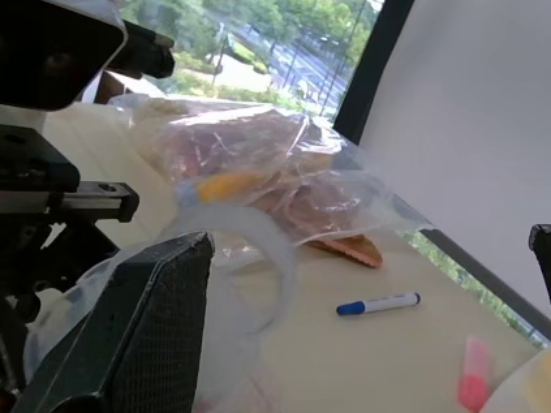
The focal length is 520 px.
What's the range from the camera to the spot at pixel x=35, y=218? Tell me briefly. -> The depth of the spot at pixel x=35, y=218 is 15.7 centimetres.
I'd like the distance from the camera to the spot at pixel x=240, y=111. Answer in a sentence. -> The camera's distance to the spot at pixel x=240, y=111 comes out to 69.2 centimetres.
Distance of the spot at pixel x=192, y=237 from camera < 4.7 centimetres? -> No
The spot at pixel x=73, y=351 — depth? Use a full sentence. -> In camera coordinates, the spot at pixel x=73, y=351 has a depth of 6.6 centimetres.
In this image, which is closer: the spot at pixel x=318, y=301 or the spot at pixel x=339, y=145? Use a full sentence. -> Measured from the camera, the closer of the spot at pixel x=318, y=301 and the spot at pixel x=339, y=145 is the spot at pixel x=318, y=301.
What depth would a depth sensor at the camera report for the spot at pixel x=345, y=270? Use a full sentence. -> The estimated depth of the spot at pixel x=345, y=270 from the camera is 60.4 centimetres.
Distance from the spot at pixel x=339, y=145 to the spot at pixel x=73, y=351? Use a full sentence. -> The spot at pixel x=73, y=351 and the spot at pixel x=339, y=145 are 65.2 centimetres apart.
